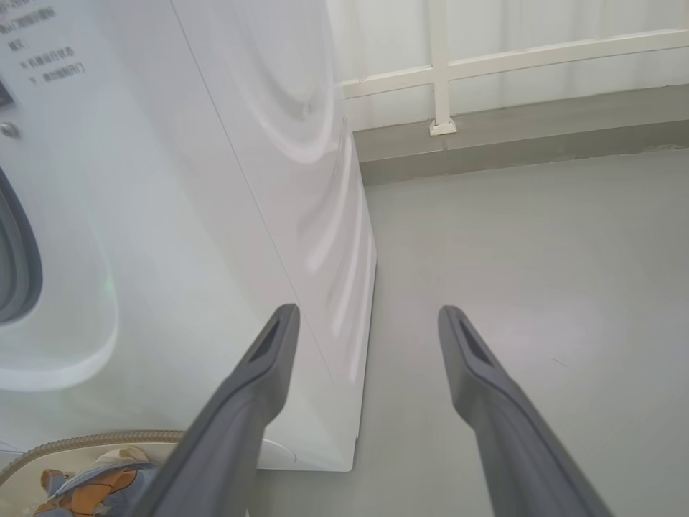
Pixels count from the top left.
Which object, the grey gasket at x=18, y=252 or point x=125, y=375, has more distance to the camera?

point x=125, y=375

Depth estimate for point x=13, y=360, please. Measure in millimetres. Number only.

342

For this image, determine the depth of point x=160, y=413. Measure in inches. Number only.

13.4

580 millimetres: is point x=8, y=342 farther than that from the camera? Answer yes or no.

no

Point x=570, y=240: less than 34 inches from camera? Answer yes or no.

yes

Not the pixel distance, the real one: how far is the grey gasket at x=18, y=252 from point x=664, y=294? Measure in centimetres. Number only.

73.2

